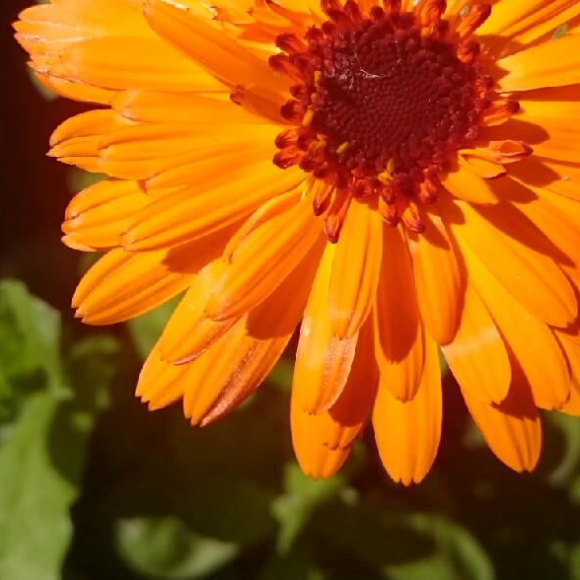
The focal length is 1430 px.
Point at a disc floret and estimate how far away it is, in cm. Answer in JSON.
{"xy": [382, 100], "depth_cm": 13.4}
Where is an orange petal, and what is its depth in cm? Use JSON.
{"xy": [206, 206], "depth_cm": 12.4}
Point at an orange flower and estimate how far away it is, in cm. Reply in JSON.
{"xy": [390, 102], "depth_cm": 13.4}
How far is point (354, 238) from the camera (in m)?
0.128
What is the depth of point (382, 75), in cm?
13.4
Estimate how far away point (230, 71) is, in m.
0.124
